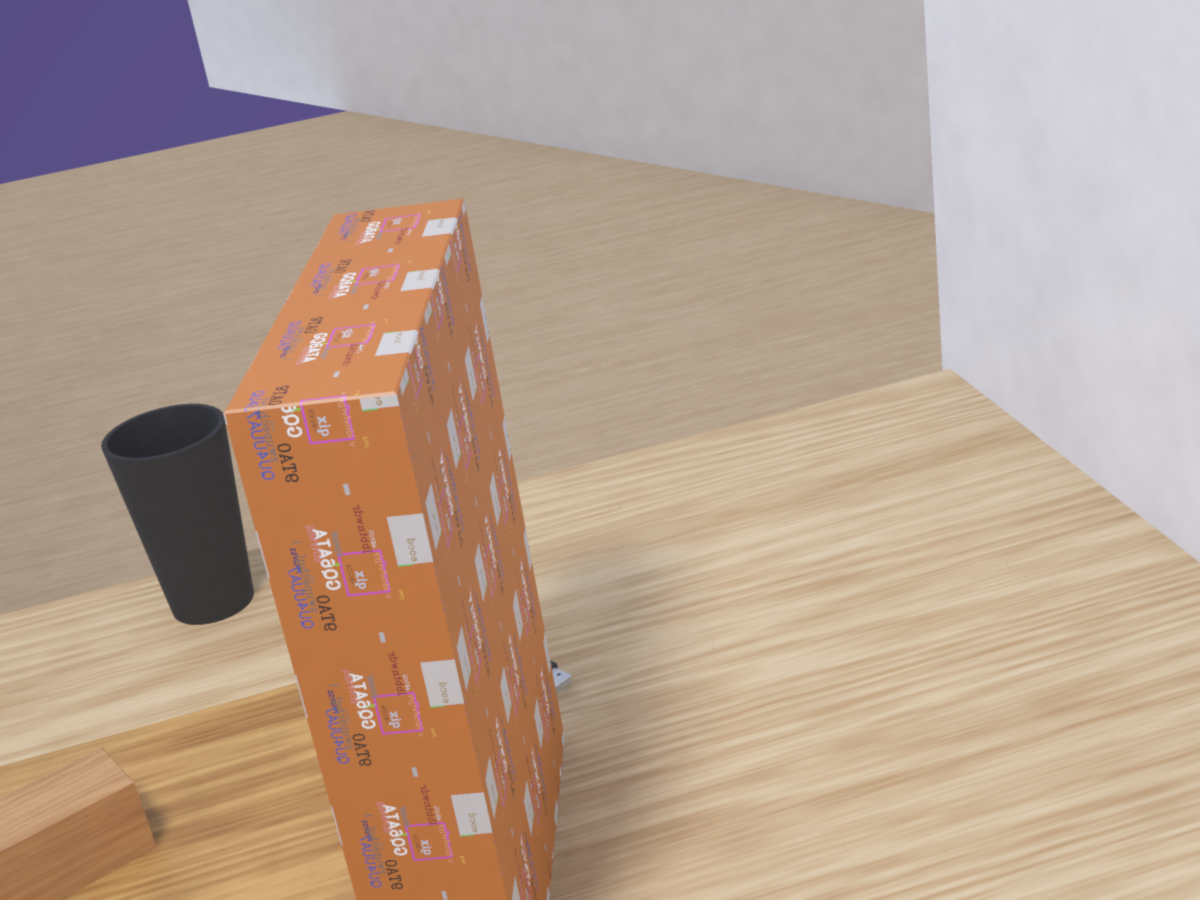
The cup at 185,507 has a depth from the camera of 34.5 inches.
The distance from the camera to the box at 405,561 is 20.5 inches.
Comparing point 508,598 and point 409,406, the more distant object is point 508,598.
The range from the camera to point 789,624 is 32.9 inches.
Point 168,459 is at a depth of 33.9 inches.
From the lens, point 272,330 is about 21.8 inches away.
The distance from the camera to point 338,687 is 21.4 inches.
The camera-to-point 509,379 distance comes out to 120.8 inches.
